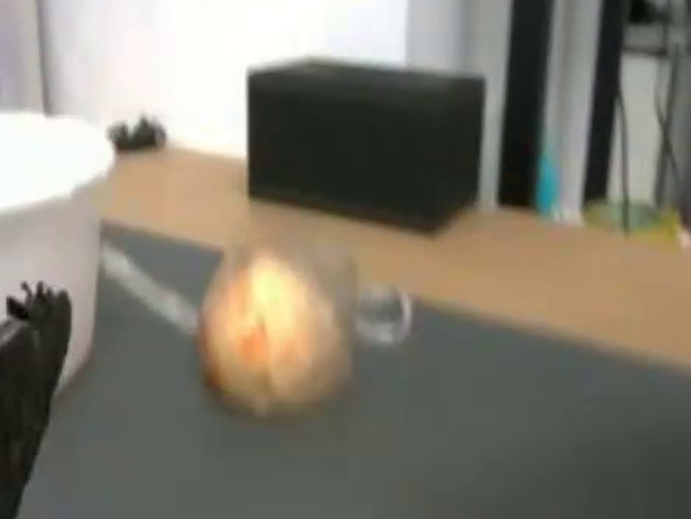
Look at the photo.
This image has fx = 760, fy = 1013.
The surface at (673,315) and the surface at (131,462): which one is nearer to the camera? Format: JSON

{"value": "surface at (131,462)"}

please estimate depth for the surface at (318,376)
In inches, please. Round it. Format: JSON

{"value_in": 17}

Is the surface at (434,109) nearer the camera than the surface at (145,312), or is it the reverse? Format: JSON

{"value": "surface at (145,312)"}

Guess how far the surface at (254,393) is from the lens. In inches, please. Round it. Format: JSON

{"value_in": 16}

